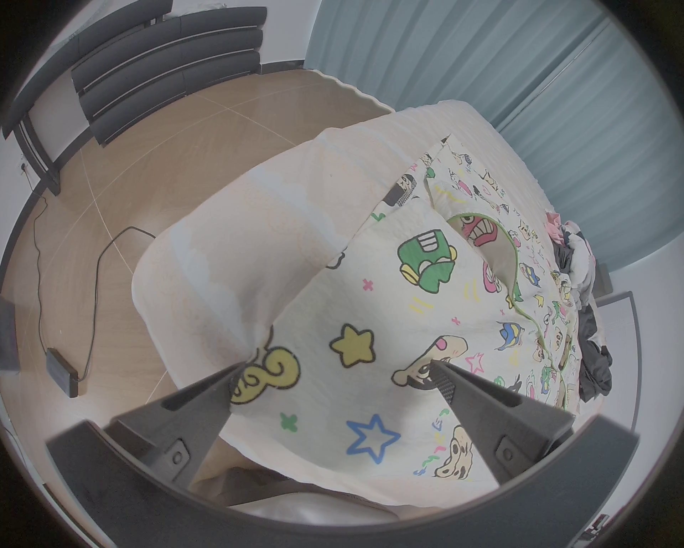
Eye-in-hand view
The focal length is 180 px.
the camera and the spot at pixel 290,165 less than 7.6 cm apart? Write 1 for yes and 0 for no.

0

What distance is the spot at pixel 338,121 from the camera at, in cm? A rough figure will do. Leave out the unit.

89

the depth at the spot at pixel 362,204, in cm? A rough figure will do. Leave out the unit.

13

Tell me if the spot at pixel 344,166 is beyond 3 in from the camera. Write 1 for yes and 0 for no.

1

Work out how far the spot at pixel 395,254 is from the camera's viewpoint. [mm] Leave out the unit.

125

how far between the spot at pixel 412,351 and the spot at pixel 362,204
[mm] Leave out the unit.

108

